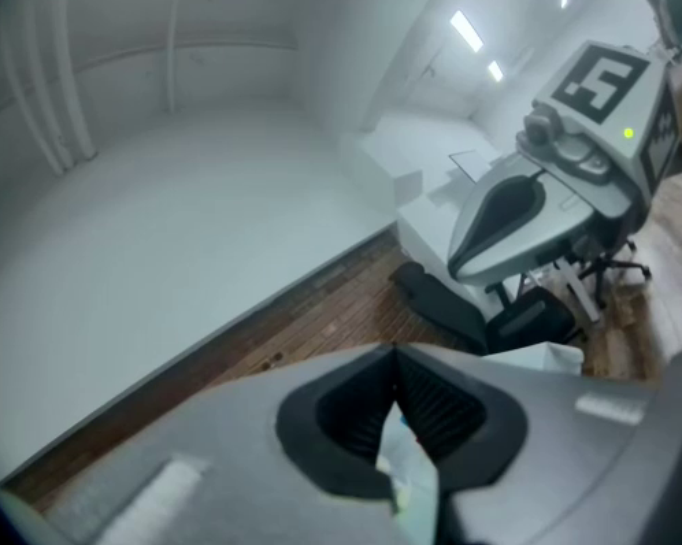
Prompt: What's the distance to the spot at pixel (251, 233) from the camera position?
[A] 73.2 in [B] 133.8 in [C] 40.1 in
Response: [C] 40.1 in

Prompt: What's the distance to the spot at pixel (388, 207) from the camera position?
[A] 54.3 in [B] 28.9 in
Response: [A] 54.3 in

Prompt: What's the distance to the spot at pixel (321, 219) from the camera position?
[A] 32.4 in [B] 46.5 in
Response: [B] 46.5 in

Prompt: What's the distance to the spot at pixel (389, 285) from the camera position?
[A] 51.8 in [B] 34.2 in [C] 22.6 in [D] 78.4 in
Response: [A] 51.8 in

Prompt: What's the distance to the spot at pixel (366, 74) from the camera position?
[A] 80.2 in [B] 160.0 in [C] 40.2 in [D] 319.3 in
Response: [C] 40.2 in

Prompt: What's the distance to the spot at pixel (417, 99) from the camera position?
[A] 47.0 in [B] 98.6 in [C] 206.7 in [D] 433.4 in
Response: [B] 98.6 in

